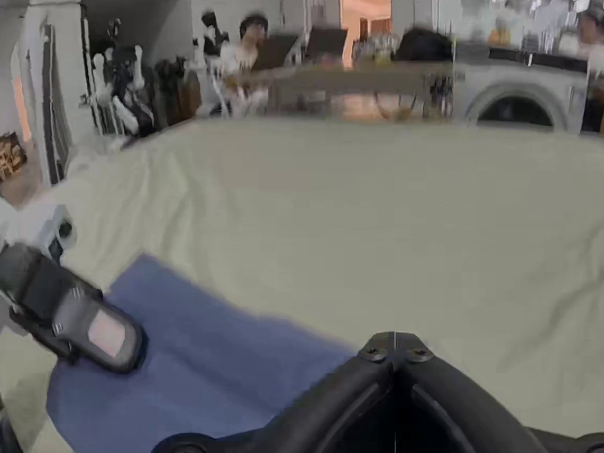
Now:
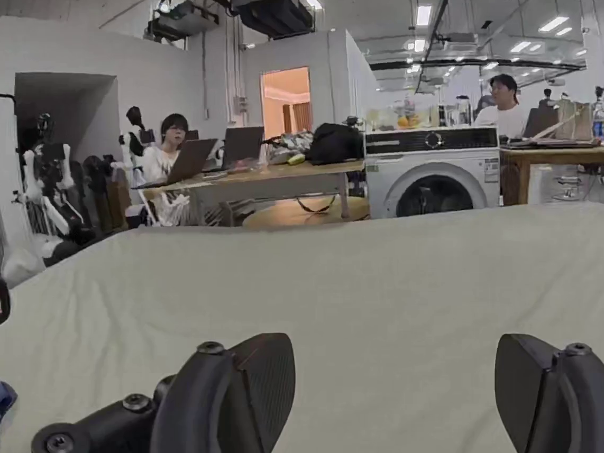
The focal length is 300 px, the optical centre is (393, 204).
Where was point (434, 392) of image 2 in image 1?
[522, 267]
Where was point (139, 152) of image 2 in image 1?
[214, 52]
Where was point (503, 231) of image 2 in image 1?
[585, 154]
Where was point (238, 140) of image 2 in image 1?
[320, 39]
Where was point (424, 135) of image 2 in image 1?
[515, 53]
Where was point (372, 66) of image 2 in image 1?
out of view
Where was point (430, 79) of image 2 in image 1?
[517, 6]
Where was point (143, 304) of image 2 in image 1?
[224, 173]
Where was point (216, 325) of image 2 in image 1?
[304, 189]
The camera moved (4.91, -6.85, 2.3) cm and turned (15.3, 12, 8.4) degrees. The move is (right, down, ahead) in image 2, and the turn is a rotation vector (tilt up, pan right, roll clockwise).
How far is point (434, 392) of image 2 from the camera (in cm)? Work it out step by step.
In image 1: (522, 267)
Lens distortion: too large to triangulate
Depth by eye ≈ 28.5 cm
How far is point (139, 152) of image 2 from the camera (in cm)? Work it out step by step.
In image 1: (214, 52)
Lens distortion: too large to triangulate
Depth by eye ≈ 272.1 cm
